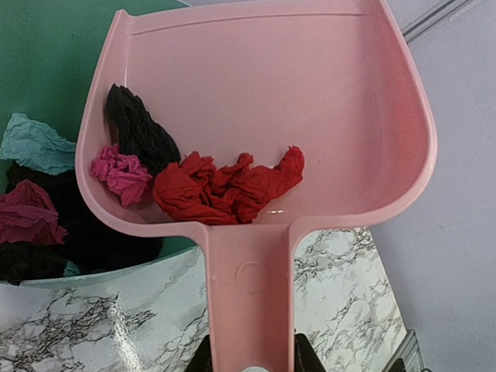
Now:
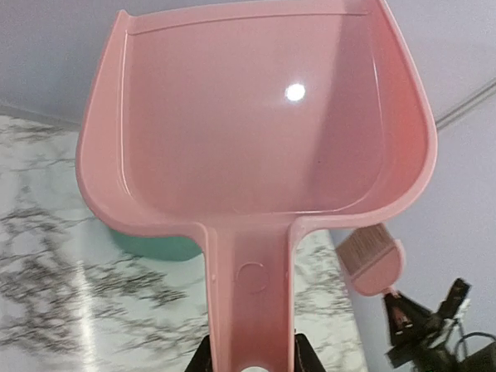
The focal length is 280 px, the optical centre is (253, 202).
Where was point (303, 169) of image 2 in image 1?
moved
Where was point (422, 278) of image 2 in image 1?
[458, 200]
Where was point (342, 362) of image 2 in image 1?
[372, 315]
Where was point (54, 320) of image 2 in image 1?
out of view
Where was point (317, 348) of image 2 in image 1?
[341, 310]
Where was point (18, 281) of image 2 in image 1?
out of view
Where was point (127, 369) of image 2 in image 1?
out of view
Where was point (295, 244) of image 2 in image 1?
moved
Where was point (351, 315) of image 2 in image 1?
[375, 250]
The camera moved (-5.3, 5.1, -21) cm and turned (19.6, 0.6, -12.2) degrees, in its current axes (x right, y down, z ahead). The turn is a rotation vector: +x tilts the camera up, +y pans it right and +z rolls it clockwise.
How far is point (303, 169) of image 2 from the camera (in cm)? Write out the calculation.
In image 1: it moved, so can't triangulate
Depth ≈ 11.7 cm
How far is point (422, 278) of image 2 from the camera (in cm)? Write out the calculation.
In image 1: (458, 200)
Lens distortion: too large to triangulate
Depth ≈ 70.8 cm
